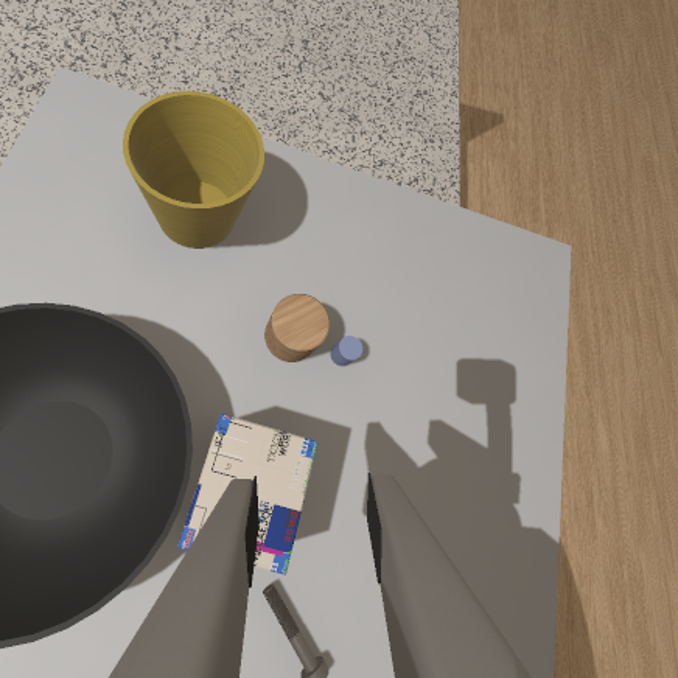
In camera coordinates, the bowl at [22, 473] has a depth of 27 centimetres.
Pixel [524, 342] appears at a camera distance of 38 centimetres.
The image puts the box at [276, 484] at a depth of 24 centimetres.
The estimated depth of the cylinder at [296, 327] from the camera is 30 centimetres.
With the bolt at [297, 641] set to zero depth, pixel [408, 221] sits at 10 centimetres.
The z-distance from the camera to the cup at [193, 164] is 32 centimetres.
